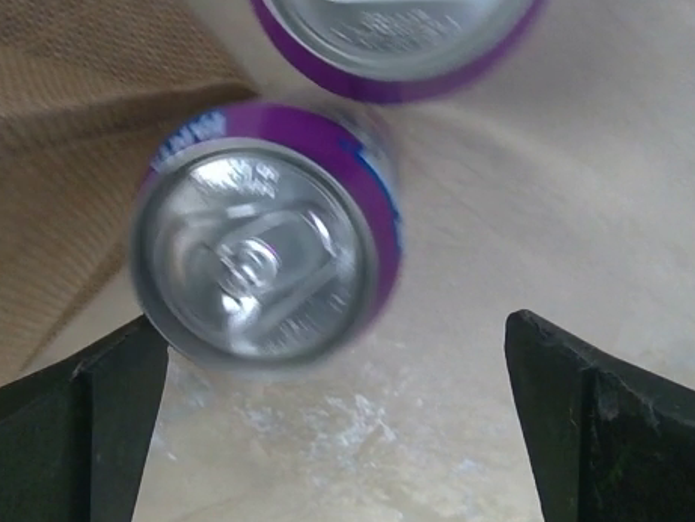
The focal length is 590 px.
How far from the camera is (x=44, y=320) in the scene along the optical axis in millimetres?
176

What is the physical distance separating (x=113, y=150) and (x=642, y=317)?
207mm

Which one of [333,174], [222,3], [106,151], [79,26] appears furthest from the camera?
[222,3]

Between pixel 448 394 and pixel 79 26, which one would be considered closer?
pixel 79 26

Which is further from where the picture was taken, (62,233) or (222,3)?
(222,3)

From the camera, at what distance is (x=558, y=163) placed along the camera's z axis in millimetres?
224

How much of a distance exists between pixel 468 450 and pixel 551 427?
159 millimetres

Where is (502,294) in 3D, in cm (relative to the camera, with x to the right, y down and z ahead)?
(6.3, 1.4, 24.3)

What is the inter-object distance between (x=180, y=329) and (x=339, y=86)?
0.068m

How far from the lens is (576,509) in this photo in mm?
107

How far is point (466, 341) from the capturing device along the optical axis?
25.1 centimetres

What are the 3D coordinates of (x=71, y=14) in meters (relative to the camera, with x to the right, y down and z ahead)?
(-0.088, -0.079, 0.186)

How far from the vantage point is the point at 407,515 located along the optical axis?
28.4 centimetres

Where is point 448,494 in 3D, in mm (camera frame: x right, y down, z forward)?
(47, 109, 277)

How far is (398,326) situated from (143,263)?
0.139 meters

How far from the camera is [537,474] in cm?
12.8

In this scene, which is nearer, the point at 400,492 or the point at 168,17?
the point at 168,17

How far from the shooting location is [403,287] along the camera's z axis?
0.247 meters

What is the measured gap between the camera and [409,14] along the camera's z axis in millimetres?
108

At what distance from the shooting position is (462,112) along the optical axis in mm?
222

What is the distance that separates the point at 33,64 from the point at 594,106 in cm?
18.6

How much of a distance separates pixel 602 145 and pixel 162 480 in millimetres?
253

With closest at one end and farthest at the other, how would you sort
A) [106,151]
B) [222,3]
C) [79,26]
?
[106,151], [79,26], [222,3]
